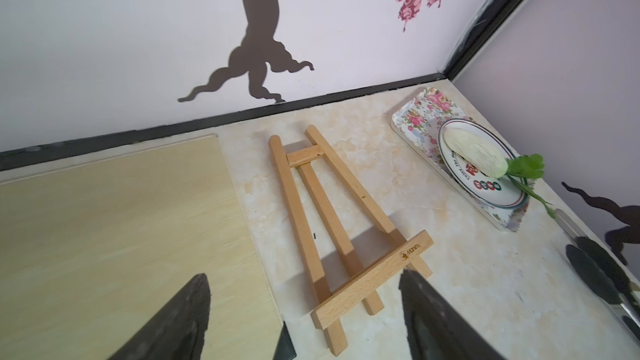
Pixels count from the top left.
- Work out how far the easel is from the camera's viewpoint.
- about 29.6 cm
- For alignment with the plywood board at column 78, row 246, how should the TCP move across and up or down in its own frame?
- left 25.4 cm, down 12.7 cm
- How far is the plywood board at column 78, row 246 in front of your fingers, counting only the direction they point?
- about 13.8 cm
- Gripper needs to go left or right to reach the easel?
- right
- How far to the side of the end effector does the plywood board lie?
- left 25.4 cm
